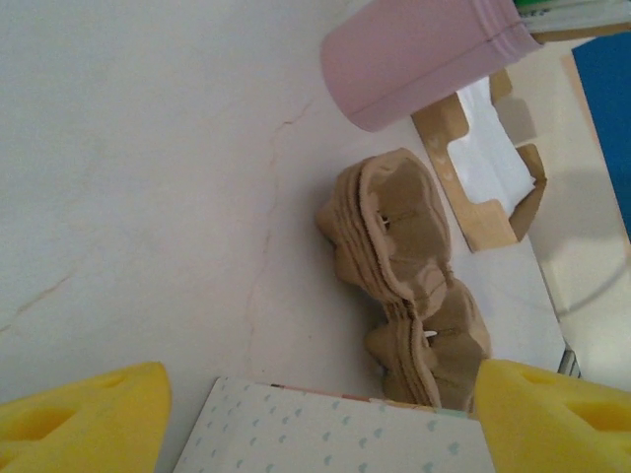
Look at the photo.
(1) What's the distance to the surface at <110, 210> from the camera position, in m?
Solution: Approx. 0.201 metres
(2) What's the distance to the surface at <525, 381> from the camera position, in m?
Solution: Approx. 0.077 metres
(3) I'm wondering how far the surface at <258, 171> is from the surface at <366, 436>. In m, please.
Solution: Approx. 0.188 metres
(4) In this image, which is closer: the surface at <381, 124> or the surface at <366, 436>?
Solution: The surface at <366, 436>
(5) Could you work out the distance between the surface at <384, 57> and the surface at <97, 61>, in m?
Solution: Approx. 0.207 metres
